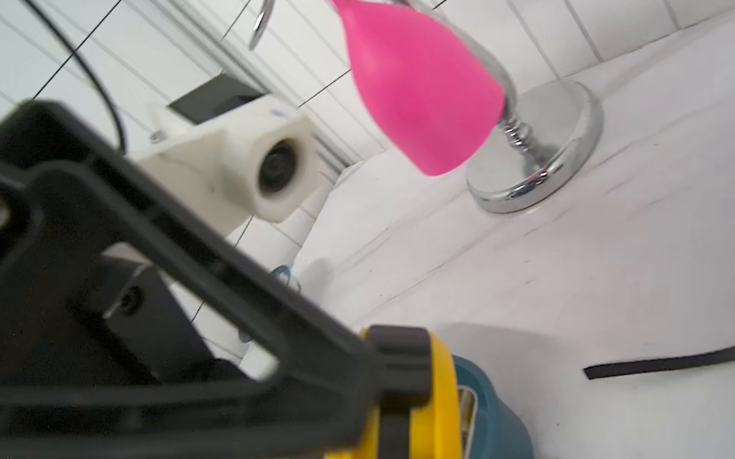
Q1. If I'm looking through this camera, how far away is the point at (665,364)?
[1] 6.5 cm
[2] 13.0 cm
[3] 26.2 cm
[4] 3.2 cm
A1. 3

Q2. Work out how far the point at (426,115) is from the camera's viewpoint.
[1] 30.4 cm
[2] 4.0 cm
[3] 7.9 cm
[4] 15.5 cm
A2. 1

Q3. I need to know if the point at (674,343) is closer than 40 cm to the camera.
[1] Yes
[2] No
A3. 1

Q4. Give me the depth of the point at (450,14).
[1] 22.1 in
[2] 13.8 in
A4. 1

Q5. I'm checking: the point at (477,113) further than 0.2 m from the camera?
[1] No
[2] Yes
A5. 2

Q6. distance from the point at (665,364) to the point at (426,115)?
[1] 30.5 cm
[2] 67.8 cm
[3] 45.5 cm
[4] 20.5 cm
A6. 4

